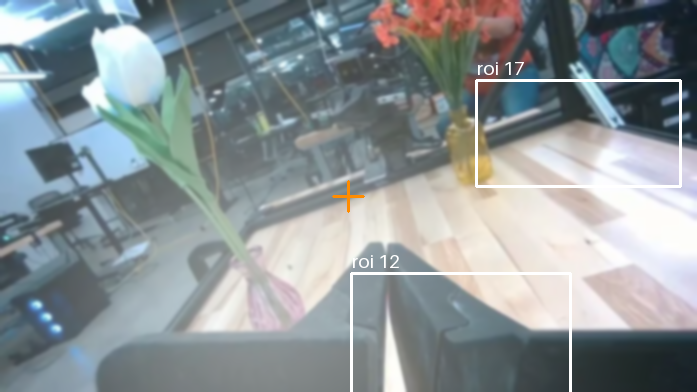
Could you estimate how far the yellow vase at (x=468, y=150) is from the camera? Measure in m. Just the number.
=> 0.58
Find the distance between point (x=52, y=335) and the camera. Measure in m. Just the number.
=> 2.83
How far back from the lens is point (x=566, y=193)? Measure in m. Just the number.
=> 0.46
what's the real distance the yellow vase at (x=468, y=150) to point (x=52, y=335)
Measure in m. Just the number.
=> 3.65
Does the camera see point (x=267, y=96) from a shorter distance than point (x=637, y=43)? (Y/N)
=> N
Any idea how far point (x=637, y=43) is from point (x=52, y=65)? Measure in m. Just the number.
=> 6.11
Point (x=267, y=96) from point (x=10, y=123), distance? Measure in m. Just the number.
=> 2.99
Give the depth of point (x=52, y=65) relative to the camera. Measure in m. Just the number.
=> 4.42
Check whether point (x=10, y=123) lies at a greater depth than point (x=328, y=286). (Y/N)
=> Y
